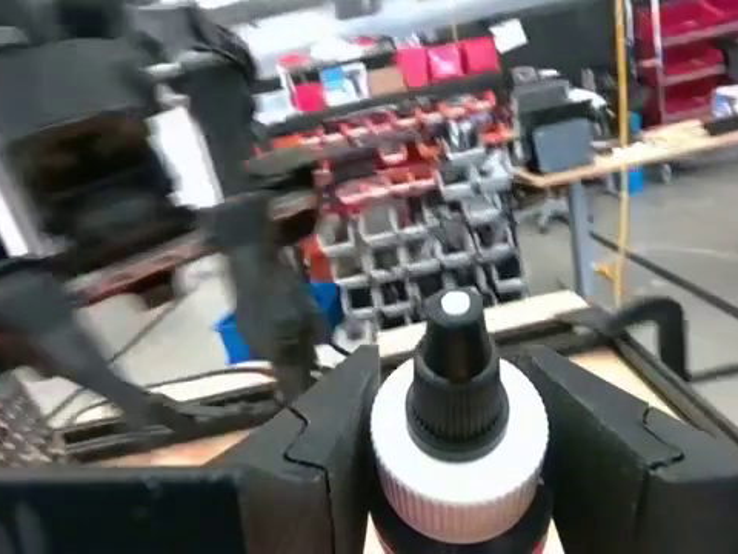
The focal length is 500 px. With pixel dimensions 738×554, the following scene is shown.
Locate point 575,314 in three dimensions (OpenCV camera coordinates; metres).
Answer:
(0.255, 0.046, 0.598)

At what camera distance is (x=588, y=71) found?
402.3 cm

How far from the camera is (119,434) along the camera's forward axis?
0.622 metres

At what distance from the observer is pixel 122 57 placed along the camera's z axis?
0.192 metres

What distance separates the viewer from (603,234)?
3226 millimetres

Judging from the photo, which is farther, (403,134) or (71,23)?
(403,134)

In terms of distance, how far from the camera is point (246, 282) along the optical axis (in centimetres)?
22.8

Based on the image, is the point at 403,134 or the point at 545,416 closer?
the point at 545,416

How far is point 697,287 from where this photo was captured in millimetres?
2315

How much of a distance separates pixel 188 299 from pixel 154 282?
4.134 metres

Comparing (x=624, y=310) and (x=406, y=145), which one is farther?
(x=406, y=145)

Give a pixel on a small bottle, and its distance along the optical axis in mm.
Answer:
(458,413), 71 mm

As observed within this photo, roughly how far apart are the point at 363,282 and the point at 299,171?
193.0 cm

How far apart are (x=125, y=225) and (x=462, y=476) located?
193 millimetres

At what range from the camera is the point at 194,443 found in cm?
58.3

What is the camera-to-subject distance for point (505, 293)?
7.111 ft

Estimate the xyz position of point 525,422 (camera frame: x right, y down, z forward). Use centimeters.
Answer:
(2.5, 2.4, 7.9)

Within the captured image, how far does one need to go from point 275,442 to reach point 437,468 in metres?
0.025
